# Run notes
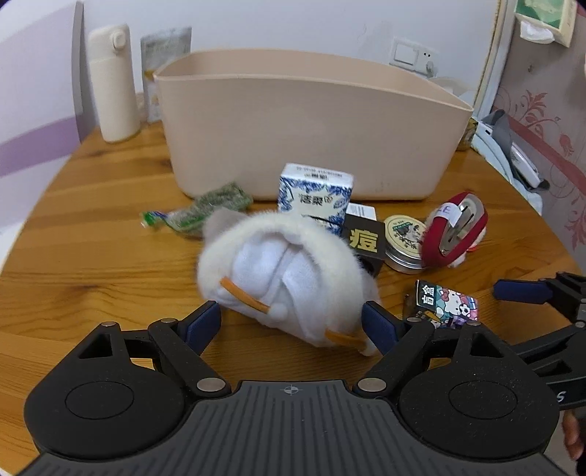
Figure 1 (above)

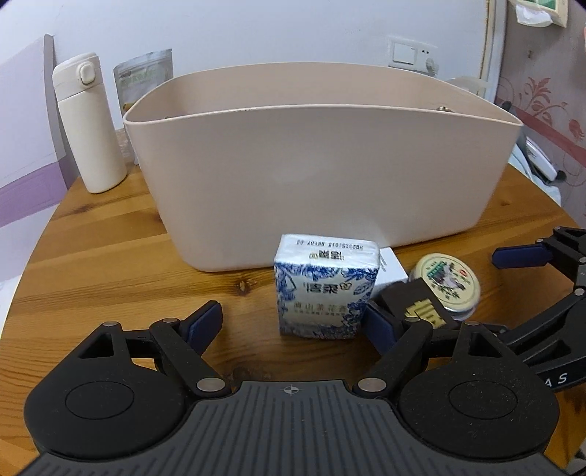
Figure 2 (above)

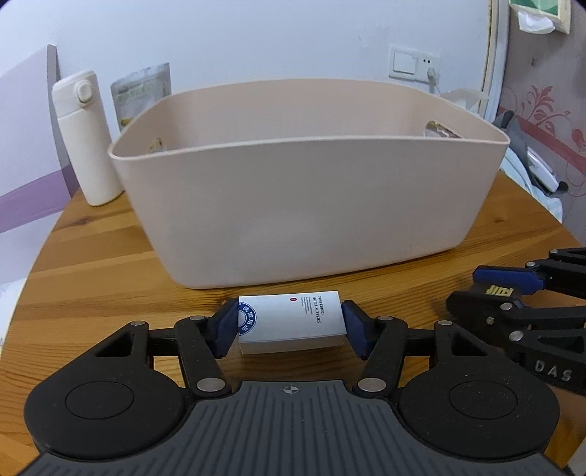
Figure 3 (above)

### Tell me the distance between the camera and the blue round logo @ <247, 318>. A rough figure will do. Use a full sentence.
The blue round logo @ <247, 318> appears at a camera distance of 14 cm.

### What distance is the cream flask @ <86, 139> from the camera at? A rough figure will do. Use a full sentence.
The estimated depth of the cream flask @ <86, 139> from the camera is 25 cm.

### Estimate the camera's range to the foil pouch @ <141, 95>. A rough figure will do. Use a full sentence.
Relative to the camera, the foil pouch @ <141, 95> sits at a depth of 30 cm.

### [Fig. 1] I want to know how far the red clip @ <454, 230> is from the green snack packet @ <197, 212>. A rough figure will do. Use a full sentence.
The straight-line distance between the red clip @ <454, 230> and the green snack packet @ <197, 212> is 20 cm.

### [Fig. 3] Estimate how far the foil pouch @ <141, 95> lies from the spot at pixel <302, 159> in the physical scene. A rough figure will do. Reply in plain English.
Straight-line distance, the spot at pixel <302, 159> to the foil pouch @ <141, 95>: 32 cm.

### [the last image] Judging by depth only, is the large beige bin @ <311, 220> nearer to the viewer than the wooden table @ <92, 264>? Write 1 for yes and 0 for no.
1

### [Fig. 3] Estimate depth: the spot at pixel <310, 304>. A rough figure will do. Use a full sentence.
Looking through the camera, the spot at pixel <310, 304> is about 14 cm away.

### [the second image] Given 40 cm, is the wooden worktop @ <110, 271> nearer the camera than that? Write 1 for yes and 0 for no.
1

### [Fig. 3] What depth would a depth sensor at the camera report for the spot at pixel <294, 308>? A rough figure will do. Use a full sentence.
Measured from the camera, the spot at pixel <294, 308> is 14 cm away.

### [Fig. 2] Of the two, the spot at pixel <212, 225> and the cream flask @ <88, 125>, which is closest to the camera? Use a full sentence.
Of the spot at pixel <212, 225> and the cream flask @ <88, 125>, the shallower in depth is the spot at pixel <212, 225>.

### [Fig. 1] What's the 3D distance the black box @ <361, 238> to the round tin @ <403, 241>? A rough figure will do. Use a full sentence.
The distance from the black box @ <361, 238> to the round tin @ <403, 241> is 4 cm.

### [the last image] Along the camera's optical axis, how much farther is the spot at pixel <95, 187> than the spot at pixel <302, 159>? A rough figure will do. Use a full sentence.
Relative to the camera, the spot at pixel <95, 187> is deeper than the spot at pixel <302, 159> by 16 cm.

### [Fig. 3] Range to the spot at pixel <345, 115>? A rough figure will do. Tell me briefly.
The depth of the spot at pixel <345, 115> is 31 cm.

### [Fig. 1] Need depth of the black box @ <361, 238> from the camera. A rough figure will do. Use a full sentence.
The estimated depth of the black box @ <361, 238> from the camera is 19 cm.

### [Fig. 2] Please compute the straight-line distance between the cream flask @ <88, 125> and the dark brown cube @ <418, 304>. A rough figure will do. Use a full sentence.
The 3D distance between the cream flask @ <88, 125> and the dark brown cube @ <418, 304> comes to 36 cm.

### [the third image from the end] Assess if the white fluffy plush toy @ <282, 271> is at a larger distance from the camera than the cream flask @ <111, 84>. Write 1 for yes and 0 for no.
0

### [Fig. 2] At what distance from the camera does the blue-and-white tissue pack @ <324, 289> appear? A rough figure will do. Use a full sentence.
From the lens, the blue-and-white tissue pack @ <324, 289> is about 12 cm away.

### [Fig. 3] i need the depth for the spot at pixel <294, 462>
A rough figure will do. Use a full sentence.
From where the picture was taken, the spot at pixel <294, 462> is about 4 cm away.

